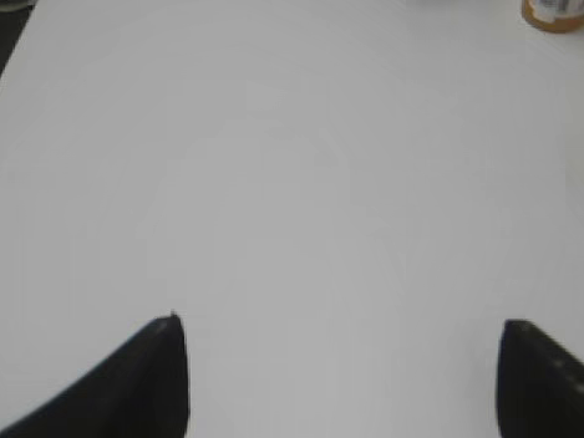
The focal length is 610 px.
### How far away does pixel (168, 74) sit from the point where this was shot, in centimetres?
about 48.8 centimetres

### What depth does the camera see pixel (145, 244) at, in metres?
about 0.400 metres

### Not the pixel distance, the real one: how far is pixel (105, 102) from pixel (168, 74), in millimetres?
about 53 millimetres

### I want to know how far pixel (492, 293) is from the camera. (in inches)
about 14.0 inches

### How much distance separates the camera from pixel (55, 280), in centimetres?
about 39.2 centimetres

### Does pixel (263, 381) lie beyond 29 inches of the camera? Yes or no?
no

